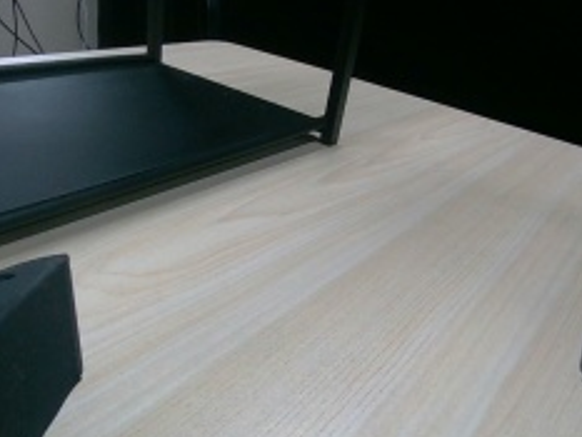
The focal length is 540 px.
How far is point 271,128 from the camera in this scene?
38.7 cm

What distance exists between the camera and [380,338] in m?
0.218

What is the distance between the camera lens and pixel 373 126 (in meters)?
0.468

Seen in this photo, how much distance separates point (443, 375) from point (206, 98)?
306 mm

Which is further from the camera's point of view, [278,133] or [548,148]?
[548,148]

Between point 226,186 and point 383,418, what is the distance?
0.590 feet

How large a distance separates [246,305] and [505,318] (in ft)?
0.383

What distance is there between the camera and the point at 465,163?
41.6 cm

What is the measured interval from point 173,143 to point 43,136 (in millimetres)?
78

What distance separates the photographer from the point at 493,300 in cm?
25.3

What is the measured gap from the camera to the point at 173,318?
21.2 centimetres

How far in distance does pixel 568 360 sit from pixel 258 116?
0.894ft

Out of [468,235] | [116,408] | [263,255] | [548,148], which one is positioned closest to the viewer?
[116,408]

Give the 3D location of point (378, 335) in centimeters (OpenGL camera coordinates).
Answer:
(3.5, -4.7, -21.8)

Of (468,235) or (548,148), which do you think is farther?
(548,148)

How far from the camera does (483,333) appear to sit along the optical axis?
0.755ft

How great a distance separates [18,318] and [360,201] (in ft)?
0.887

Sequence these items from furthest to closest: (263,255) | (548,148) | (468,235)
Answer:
(548,148) > (468,235) > (263,255)

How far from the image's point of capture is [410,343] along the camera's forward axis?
0.217 metres

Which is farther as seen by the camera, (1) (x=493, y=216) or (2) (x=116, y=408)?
(1) (x=493, y=216)

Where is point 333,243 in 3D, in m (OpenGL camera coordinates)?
(0.022, -0.013, -0.280)

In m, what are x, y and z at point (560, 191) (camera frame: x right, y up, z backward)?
(0.195, 0.020, -0.394)

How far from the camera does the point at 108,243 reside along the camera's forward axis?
0.251 metres
